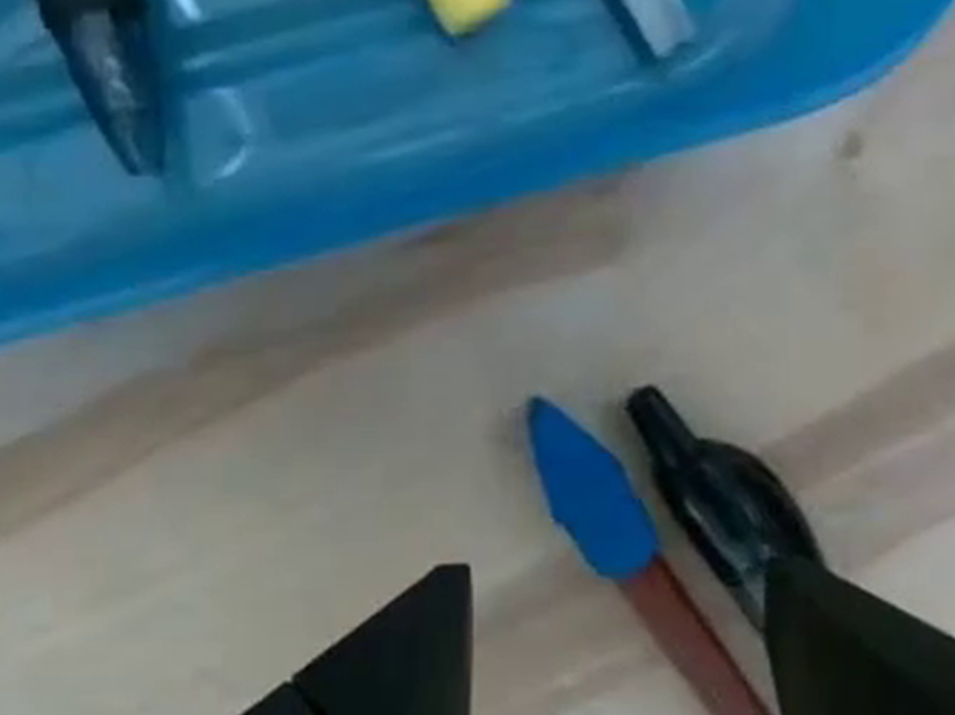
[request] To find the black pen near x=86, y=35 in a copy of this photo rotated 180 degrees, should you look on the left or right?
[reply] Right.
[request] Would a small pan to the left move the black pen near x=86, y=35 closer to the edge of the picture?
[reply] No.
